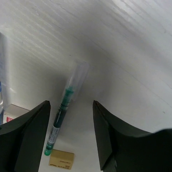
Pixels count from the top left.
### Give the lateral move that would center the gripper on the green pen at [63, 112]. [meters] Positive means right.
-0.008

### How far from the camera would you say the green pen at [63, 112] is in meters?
0.154

